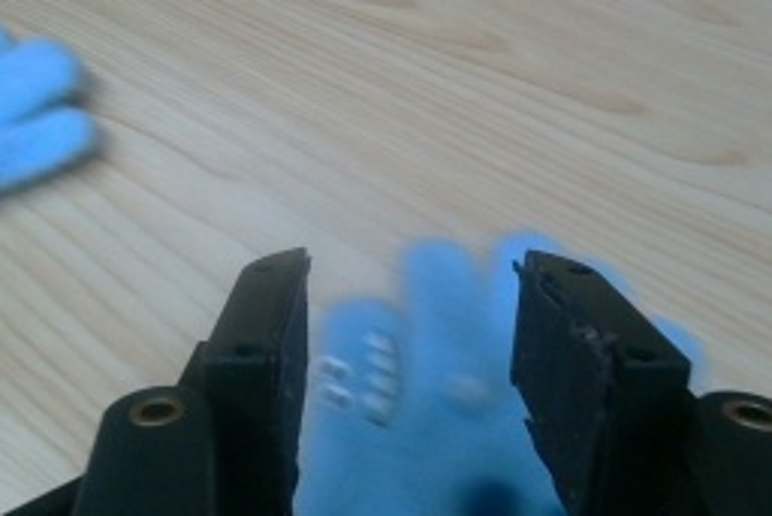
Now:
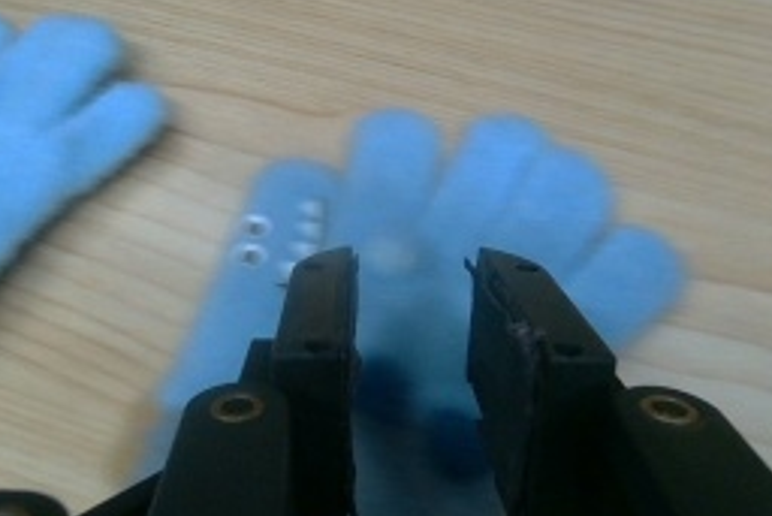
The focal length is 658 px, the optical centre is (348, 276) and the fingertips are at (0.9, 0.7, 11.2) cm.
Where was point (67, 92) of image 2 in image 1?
[22, 104]
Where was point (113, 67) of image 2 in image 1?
[66, 93]
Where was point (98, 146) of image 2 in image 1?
[27, 155]
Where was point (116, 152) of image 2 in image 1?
[41, 163]
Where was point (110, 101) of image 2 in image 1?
[52, 120]
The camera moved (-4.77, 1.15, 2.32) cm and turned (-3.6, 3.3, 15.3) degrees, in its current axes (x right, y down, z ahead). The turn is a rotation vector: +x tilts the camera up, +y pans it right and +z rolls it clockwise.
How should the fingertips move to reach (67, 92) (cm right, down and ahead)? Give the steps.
In image 1: (22, 104)
Lens distortion: small
With the camera's turn undone = (22, 104) rotated by (3.6, -3.3, -15.3) degrees = (-73, 156)
Shift in x = -73 - 67 = -140 px
Pixels from centre = -73 - 348 = -421 px
Depth = (focal length × move right - pixels from centre × move ahead) / shift = (658 × (-4.77) - (-421) × 2.32) / (-140) = (-3138.66 - (-976.72)) / (-140) = -2161.94 / (-140) = 15.4 cm
Right of the camera = (x - centre x) × depth / focal length = (67 - 348) × 15.4 / 658 = -6.6 cm
Down from the camera = (y - centre y) × depth / focal length = (92 - 276) × 15.4 / 658 = -4.3 cm
Offset = (right, down, depth) - fingertips = (-6.6, -4.3, 15.4) - (0.9, 0.7, 11.2) = (-7.5, -5.0, 4.2) cm
Is that point where the fingertips would close? no
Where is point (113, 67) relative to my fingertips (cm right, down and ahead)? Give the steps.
In image 1: (66, 93)
Lens distortion: small
With the camera's turn undone = (66, 93) rotated by (3.6, -3.3, -15.3) degrees = (-31, 133)
Shift in x = -31 - 113 = -144 px
Pixels from centre = -31 - 348 = -379 px
Depth = (focal length × move right - pixels from centre × move ahead) / shift = (658 × (-4.77) - (-379) × 2.32) / (-144) = (-3138.66 - (-879.28)) / (-144) = -2259.38 / (-144) = 15.7 cm
Right of the camera = (x - centre x) × depth / focal length = (113 - 348) × 15.7 / 658 = -5.6 cm
Down from the camera = (y - centre y) × depth / focal length = (67 - 276) × 15.7 / 658 = -5.0 cm
Offset = (right, down, depth) - fingertips = (-5.6, -5.0, 15.7) - (0.9, 0.7, 11.2) = (-6.5, -5.7, 4.5) cm
Is that point where the fingertips would close? no
